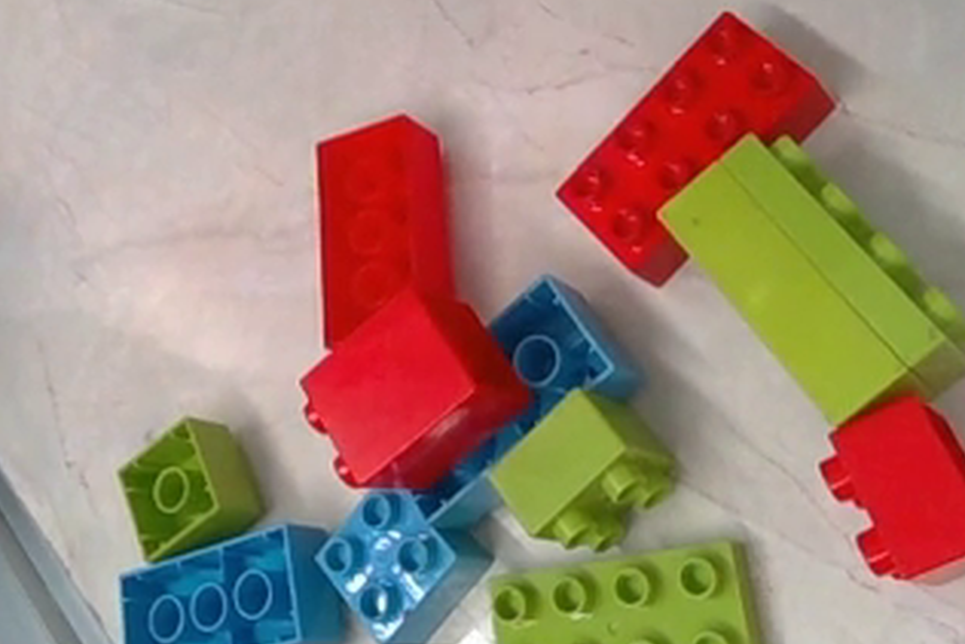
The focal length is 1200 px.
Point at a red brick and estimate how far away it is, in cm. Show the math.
Position in the image: (694, 144)
Edge pixels: (599, 241), (787, 54)
Size in the image = √((787 − 599)² + (241 − 54)²) = 265 px
Actual size ≈ 6.3 cm
Depth = focal length × actual size / size in the image = 1200 × 6.3 / 265 = 28.5 cm
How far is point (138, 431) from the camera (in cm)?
39.7
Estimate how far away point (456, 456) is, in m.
0.296
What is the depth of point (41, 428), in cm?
42.5
